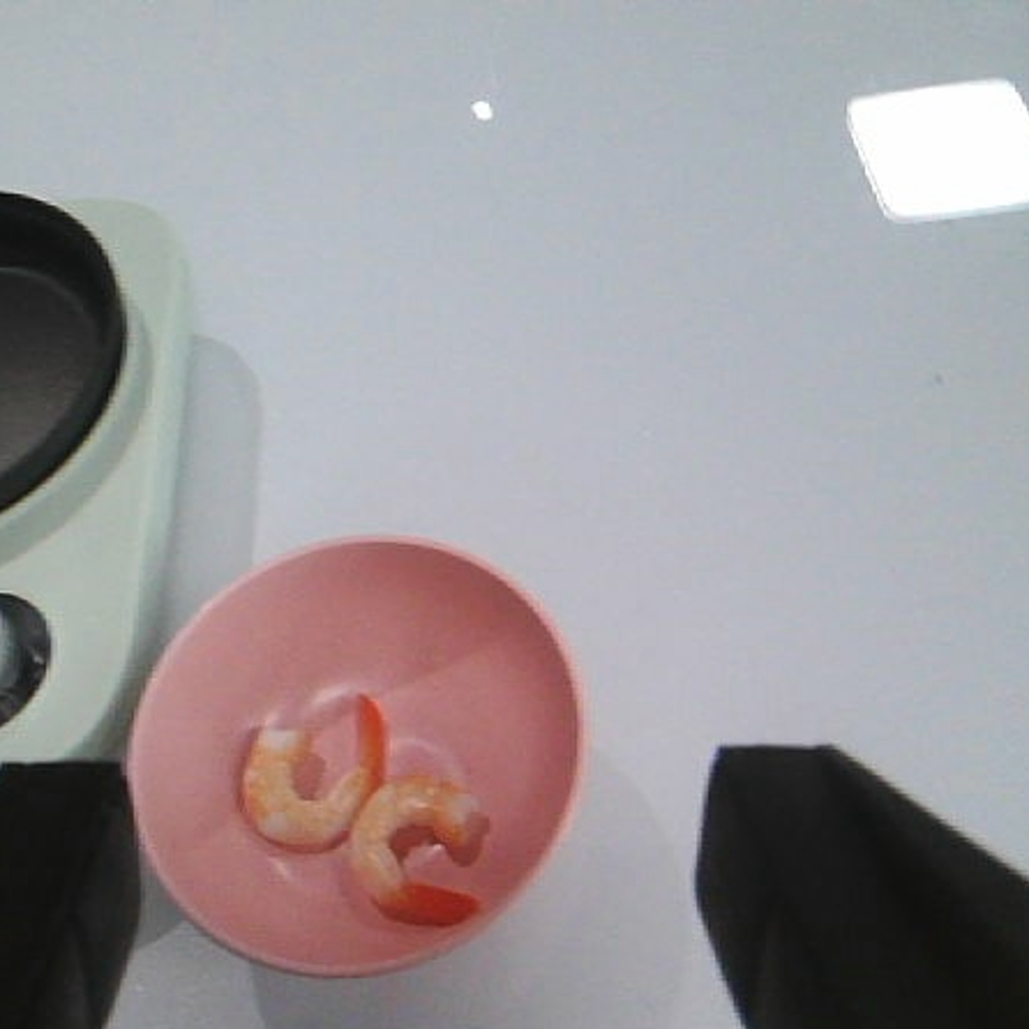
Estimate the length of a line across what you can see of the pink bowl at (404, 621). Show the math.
Real size ≈ 13.3 cm
Opposite edges: (202, 925), (512, 583)
Size in pixels = √((512 - 202)² + (925 - 583)²) = 462 px
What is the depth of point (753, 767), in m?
0.10
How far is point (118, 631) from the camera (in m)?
0.36
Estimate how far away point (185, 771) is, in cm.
34.7
